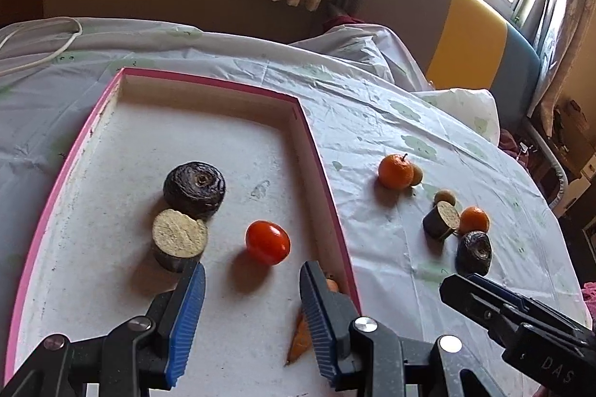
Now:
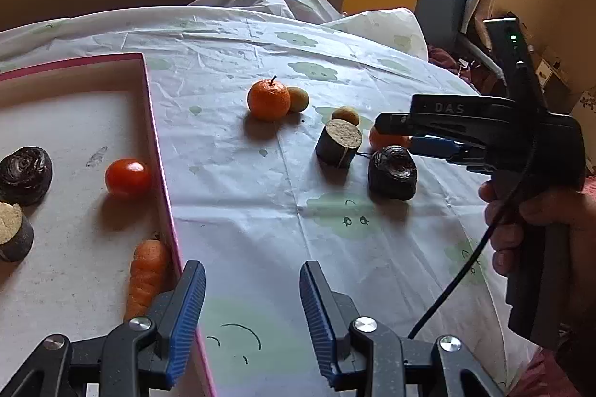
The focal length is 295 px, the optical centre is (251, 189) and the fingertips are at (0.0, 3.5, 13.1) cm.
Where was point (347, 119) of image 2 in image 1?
[449, 201]
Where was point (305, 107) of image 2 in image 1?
[418, 183]
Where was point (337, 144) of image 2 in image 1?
[444, 224]
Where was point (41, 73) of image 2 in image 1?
[199, 85]
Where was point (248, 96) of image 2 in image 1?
[380, 165]
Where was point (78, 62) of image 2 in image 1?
[238, 87]
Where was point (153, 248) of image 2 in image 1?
[332, 286]
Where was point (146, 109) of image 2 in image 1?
[309, 158]
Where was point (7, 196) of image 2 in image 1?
[181, 207]
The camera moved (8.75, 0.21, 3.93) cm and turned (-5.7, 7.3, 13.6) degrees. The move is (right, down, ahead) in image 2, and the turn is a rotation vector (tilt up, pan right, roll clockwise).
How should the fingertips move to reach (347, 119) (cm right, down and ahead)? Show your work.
Match in image 1: (449, 201)
Lens distortion: too large to triangulate
Depth by eye: about 26.5 cm
Right of the camera: about 9.1 cm
Down from the camera: about -6.7 cm
Offset = (right, down, depth) - fingertips = (9.1, -6.7, 26.5) - (0.0, 3.5, 13.1) = (9.1, -10.2, 13.4) cm
Between the fingers? no
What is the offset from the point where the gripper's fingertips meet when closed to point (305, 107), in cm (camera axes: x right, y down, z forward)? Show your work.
Match in image 1: (418, 183)
Lens distortion: too large to triangulate
Depth by eye: about 27.3 cm
Right of the camera: about 5.2 cm
Down from the camera: about -7.9 cm
Offset = (right, down, depth) - fingertips = (5.2, -7.9, 27.3) - (0.0, 3.5, 13.1) = (5.2, -11.4, 14.2) cm
Between the fingers? no
